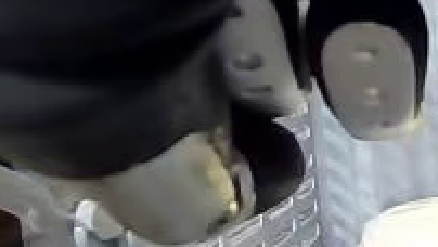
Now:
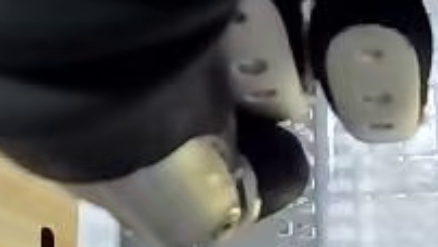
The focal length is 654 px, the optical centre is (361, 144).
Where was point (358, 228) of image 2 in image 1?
hidden
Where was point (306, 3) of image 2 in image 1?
on the gripper
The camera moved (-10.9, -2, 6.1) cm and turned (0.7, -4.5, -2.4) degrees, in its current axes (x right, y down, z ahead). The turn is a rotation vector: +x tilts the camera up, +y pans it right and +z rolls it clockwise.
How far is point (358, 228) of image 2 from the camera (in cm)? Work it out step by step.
Match in image 1: hidden, so can't triangulate
Depth ≈ 35.5 cm
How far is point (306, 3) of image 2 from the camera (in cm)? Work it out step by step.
Match in image 1: it moves with the camera, so can't triangulate
Depth ≈ 9.3 cm
